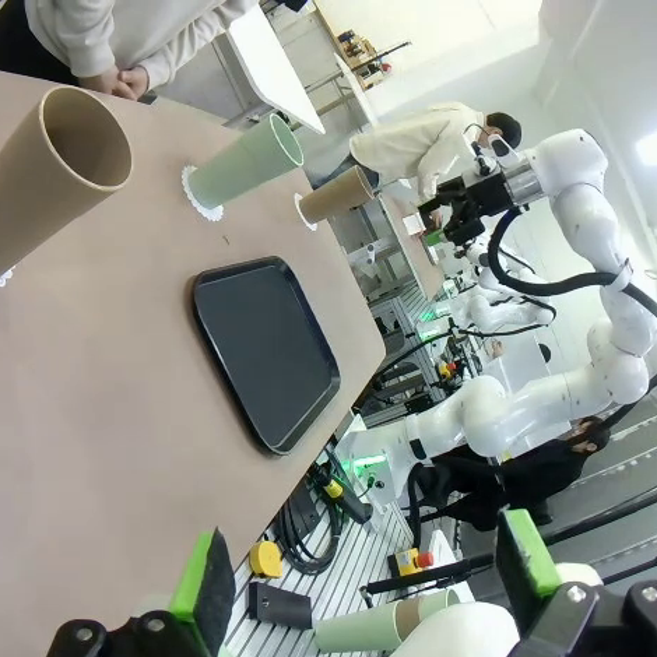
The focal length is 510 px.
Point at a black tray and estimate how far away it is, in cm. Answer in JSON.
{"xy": [257, 325], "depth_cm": 73.6}
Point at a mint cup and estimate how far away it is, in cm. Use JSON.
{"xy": [267, 153], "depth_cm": 67.8}
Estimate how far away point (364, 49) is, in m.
4.214
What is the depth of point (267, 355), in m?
0.723
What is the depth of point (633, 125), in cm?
317.4
